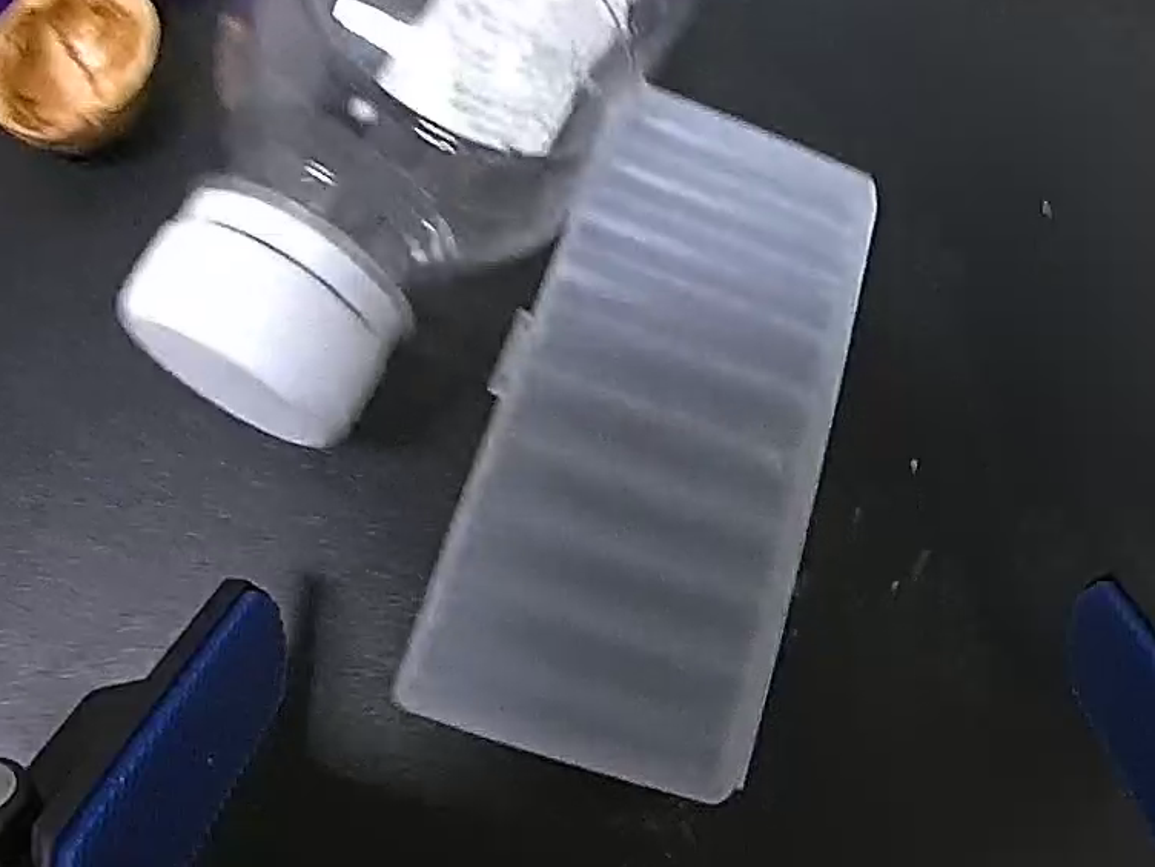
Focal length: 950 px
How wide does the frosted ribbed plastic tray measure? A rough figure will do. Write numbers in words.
fifty-two millimetres

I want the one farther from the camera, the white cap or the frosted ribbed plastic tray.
the frosted ribbed plastic tray

